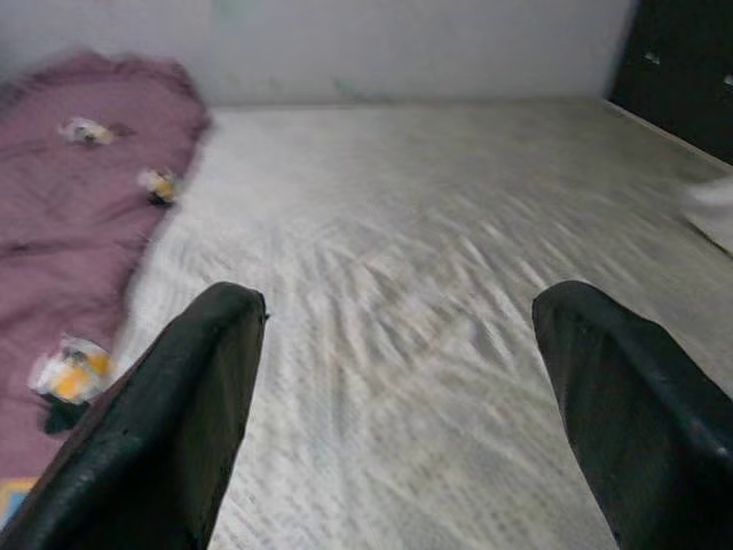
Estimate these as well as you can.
> i need the depth for the spot at pixel [513, 285]
(A) 150.9 centimeters
(B) 69.9 centimeters
(B)
> Can you tell me whether the spot at pixel [88, 110] or the spot at pixel [643, 406] is closer to the camera?
(A) the spot at pixel [88, 110]
(B) the spot at pixel [643, 406]
(B)
> distance the spot at pixel [269, 503] and the spot at pixel [272, 476]
(A) 2.6 centimeters
(B) 1.2 centimeters
(A)
> How far back from the lens is the spot at pixel [272, 476]?
(A) 81.9 centimeters
(B) 25.1 centimeters
(C) 45.3 centimeters
(C)
> what depth is the spot at pixel [212, 334] at
(A) 12.1 centimeters
(B) 7.5 centimeters
(B)
